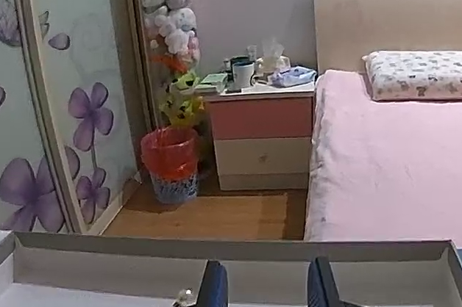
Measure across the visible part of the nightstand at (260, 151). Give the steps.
True size ≈ 46.9 cm
Opposite edges: (259, 84), (261, 189)
Apparent size = √((261 − 259)² + (189 − 84)²) = 105 px
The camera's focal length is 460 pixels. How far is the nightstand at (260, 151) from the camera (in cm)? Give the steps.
Distance from the camera = focal length × true size ÷ apparent size = 460 × 46.9 ÷ 105 = 205.5 cm
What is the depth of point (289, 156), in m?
1.96
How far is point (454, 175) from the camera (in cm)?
109.5
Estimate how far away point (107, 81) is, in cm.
191.1
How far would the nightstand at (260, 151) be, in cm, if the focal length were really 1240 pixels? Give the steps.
Distance from the camera = focal length × true size ÷ apparent size = 1240 × 46.9 ÷ 105 = 553.9 cm
